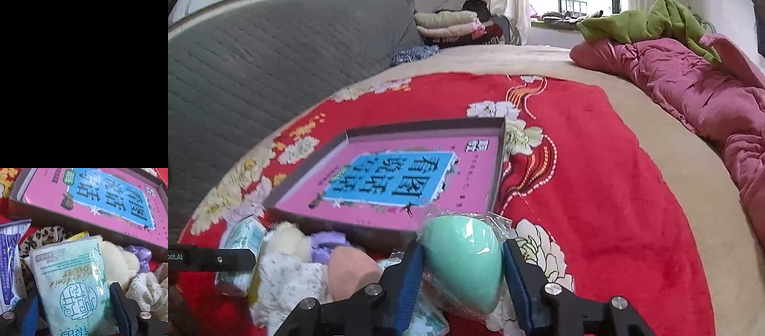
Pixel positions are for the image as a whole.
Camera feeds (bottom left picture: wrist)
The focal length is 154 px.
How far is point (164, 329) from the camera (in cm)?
6.5
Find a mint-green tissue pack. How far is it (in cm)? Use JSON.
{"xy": [74, 287], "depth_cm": 9.9}
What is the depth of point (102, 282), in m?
0.104
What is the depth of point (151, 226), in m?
0.259
